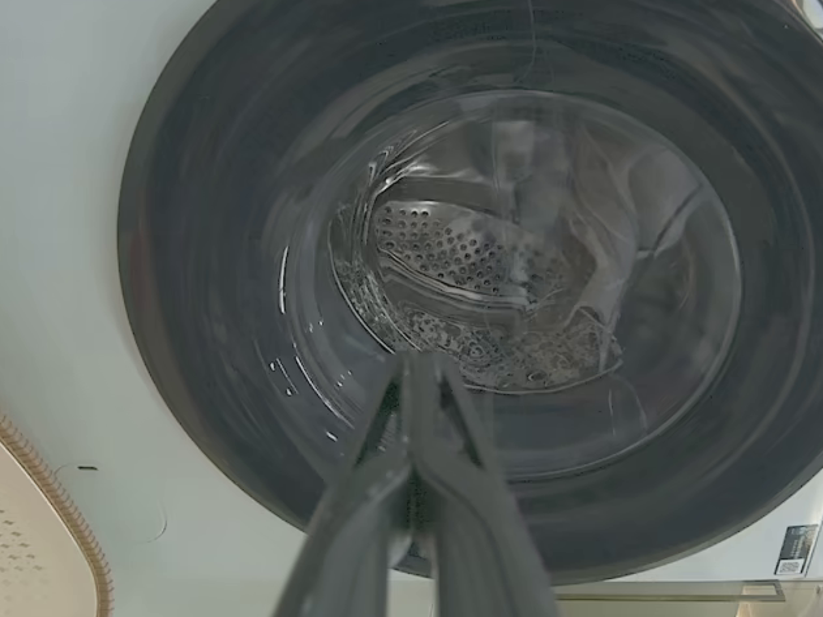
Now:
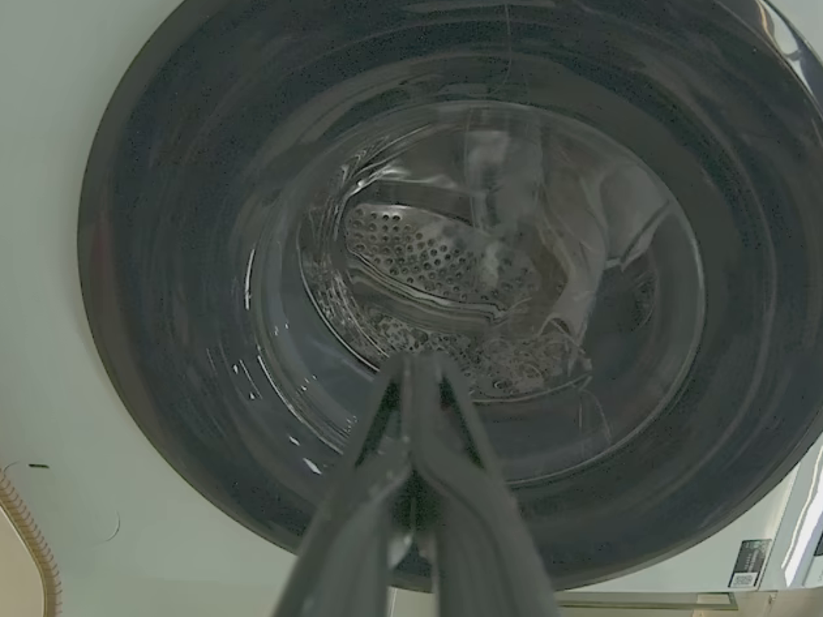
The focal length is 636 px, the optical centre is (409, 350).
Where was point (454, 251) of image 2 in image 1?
[483, 244]
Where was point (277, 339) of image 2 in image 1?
[311, 337]
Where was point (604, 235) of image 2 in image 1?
[633, 222]
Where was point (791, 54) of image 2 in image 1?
[822, 28]
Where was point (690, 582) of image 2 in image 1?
[735, 570]
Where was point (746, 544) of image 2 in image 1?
[792, 530]
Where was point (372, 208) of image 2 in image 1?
[400, 205]
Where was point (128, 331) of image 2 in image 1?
[168, 334]
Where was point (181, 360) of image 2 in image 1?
[220, 360]
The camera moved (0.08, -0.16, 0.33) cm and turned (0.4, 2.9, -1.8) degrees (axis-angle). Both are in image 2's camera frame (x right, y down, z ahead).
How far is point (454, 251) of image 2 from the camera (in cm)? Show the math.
In image 1: (483, 244)
Lens distortion: small
Without the rotation = (483, 244) rotated by (-0.4, -2.9, 1.8) degrees = (454, 251)
Parallax in x = 454 - 454 = 0 px, too small to triangulate
Depth ~ 44.6 cm
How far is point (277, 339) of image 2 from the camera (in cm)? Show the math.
In image 1: (311, 337)
Lens distortion: small
Without the rotation = (311, 337) rotated by (-0.4, -2.9, 1.8) degrees = (278, 338)
Parallax in x = 278 - 277 = 1 px, too small to triangulate
Depth ~ 45.1 cm
